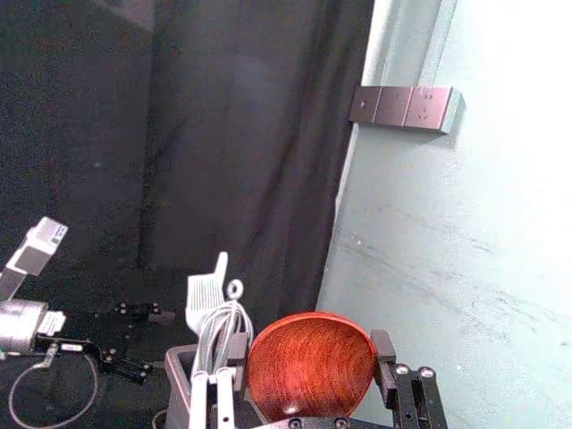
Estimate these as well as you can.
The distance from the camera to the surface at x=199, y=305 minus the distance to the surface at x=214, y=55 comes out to -440mm.
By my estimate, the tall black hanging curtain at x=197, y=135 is 813mm from the camera.
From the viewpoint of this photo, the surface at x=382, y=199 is 856mm away.
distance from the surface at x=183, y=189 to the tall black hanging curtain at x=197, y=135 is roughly 135mm
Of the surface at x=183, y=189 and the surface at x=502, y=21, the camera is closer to the surface at x=502, y=21.
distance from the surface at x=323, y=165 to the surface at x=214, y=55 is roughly 373mm
